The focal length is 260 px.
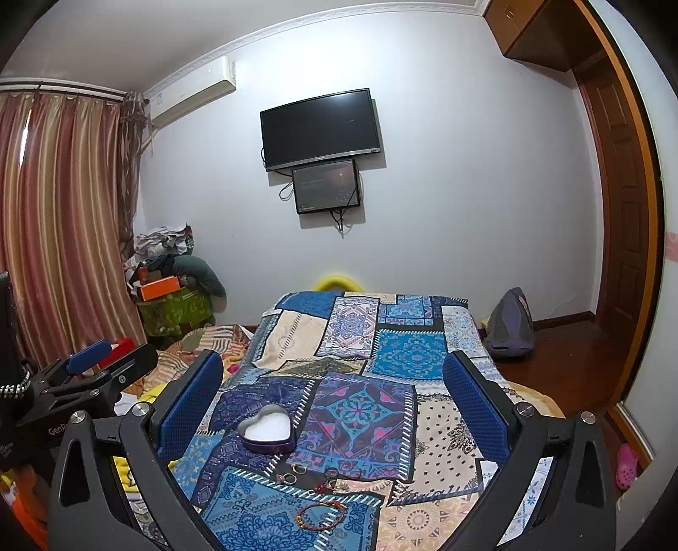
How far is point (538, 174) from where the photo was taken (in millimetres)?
1220

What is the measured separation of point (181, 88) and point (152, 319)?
5.963 ft

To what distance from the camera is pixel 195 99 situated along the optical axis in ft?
4.852

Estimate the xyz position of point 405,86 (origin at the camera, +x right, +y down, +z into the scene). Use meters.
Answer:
(0.475, -1.230, 1.274)

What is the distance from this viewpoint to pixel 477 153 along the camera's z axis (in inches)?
51.17

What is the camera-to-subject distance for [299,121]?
141.3cm

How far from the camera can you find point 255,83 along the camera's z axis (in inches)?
56.86

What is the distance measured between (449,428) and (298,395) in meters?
0.296

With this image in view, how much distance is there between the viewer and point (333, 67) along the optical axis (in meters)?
1.323

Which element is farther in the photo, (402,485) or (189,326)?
(189,326)

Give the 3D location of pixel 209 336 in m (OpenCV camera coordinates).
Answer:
(-0.620, 0.287, 1.224)

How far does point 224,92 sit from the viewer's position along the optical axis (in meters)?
1.491

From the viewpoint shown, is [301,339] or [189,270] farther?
[189,270]

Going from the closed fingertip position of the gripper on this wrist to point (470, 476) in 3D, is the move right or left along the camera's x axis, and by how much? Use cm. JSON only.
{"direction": "right", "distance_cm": 17.5}

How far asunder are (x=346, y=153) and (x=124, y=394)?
5.354 ft

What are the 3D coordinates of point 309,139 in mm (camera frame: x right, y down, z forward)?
(-132, -861, 1433)

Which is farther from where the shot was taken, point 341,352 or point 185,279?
point 185,279

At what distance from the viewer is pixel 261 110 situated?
1.497 m

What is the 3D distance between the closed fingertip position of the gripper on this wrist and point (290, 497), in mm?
309

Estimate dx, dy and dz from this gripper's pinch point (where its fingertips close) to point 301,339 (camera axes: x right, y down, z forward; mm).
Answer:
(-95, 156, 707)

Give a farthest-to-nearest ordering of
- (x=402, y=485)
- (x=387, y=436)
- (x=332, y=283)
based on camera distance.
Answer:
(x=332, y=283) → (x=387, y=436) → (x=402, y=485)

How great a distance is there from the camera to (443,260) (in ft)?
5.017

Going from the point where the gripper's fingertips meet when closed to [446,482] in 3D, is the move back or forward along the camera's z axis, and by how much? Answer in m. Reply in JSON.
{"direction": "forward", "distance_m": 0.110}

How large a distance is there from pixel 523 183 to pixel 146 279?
2.609 meters

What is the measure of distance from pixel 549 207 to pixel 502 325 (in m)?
0.885

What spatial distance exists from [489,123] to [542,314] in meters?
1.389

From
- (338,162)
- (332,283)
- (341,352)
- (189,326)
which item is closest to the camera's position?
(341,352)
